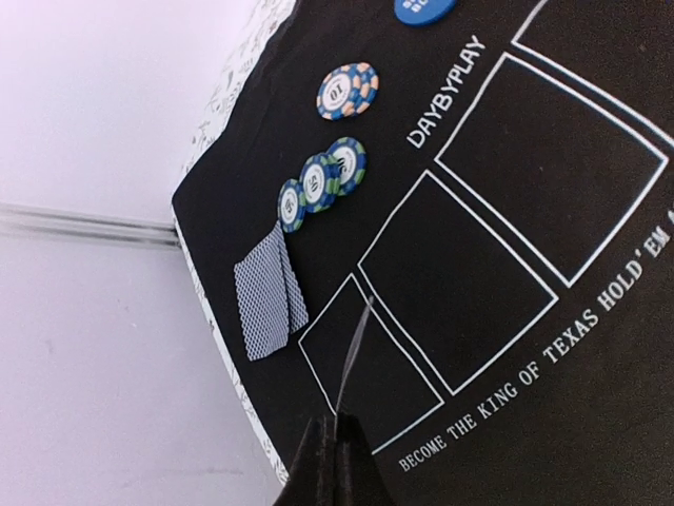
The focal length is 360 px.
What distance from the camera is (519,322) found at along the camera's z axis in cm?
14.2

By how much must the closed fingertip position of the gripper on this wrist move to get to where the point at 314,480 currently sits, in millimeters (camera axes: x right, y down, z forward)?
(-4, -5, -32)

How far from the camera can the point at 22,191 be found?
360 millimetres

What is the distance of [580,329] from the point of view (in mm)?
121

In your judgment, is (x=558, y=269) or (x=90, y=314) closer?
(x=558, y=269)

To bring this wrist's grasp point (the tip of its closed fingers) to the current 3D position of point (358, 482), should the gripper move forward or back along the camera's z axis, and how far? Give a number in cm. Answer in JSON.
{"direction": "back", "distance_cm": 3.3}

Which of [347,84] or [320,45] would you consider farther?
[320,45]

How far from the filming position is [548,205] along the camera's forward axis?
13.7 cm

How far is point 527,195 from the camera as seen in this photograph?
0.144m

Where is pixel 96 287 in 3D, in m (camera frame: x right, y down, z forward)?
(-0.302, 0.050, 0.387)

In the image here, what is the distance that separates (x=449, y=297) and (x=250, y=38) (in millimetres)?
373

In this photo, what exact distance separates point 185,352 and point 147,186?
246 mm

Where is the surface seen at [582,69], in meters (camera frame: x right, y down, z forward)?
(0.114, -0.082, 0.122)

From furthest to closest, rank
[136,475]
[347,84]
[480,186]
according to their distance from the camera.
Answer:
1. [136,475]
2. [347,84]
3. [480,186]

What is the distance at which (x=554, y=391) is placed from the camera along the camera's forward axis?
125 millimetres

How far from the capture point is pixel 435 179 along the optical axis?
180 millimetres

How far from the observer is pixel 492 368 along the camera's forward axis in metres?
0.148

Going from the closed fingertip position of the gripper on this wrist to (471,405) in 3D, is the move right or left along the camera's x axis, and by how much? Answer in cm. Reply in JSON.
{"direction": "right", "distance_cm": 6.6}

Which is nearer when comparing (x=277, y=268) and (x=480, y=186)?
(x=480, y=186)

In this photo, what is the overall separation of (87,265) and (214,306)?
22.9 cm

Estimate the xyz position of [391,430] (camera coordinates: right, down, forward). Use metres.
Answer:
(0.033, 0.103, 0.184)

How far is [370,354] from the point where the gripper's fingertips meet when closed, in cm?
11.0

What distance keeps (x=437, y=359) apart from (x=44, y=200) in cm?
52.2

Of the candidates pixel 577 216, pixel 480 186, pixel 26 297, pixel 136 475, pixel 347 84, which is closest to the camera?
pixel 577 216

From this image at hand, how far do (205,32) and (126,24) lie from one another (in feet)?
0.328

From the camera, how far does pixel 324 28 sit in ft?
0.852
